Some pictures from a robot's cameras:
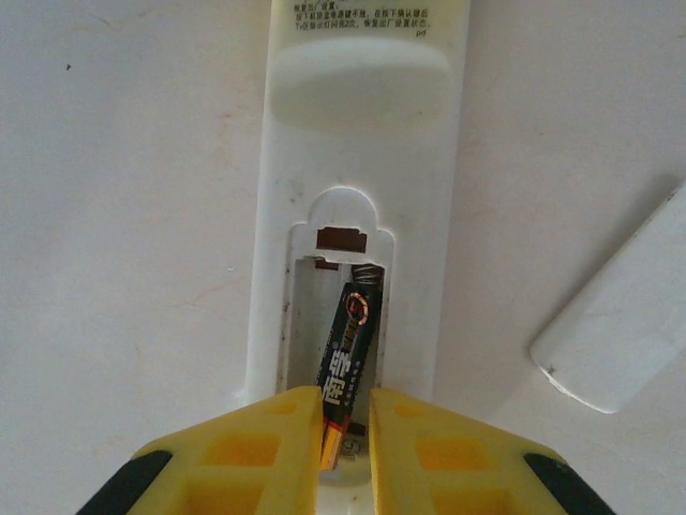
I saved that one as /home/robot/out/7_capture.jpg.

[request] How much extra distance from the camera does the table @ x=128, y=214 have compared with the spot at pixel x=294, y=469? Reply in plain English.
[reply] Around 72 mm, I think.
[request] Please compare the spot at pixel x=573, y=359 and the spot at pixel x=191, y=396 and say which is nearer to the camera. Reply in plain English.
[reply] The nearer one is the spot at pixel x=573, y=359.
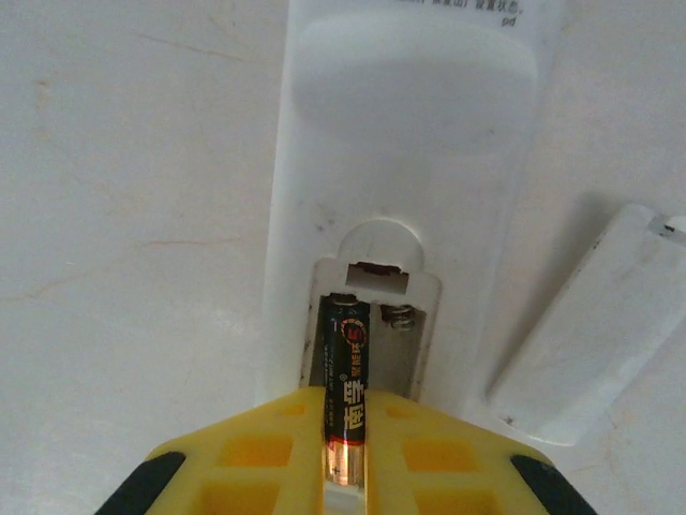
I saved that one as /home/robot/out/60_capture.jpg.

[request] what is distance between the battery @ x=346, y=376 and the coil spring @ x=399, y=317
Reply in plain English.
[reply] The distance is about 16 mm.
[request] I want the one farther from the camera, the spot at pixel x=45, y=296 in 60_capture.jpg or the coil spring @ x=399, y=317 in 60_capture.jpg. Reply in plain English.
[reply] The spot at pixel x=45, y=296 in 60_capture.jpg is farther.
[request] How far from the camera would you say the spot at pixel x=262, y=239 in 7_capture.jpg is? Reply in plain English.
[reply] I'd say 106 mm.
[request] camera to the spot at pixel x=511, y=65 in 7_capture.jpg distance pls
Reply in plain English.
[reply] The camera is 106 mm from the spot at pixel x=511, y=65 in 7_capture.jpg.
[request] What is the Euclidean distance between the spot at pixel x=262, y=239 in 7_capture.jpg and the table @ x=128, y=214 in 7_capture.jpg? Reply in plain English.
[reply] I'd say 55 mm.
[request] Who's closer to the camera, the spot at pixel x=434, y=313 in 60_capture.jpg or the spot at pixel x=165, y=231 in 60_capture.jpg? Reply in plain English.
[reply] That's the spot at pixel x=434, y=313 in 60_capture.jpg.
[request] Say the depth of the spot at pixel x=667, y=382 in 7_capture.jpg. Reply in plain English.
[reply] The camera is 103 mm from the spot at pixel x=667, y=382 in 7_capture.jpg.
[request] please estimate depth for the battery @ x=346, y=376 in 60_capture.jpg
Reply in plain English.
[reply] It's roughly 84 mm from the lens.
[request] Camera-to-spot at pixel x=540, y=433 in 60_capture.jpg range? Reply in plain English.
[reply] That's 106 mm.
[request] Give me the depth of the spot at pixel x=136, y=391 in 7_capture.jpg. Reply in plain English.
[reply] About 136 mm from the camera.
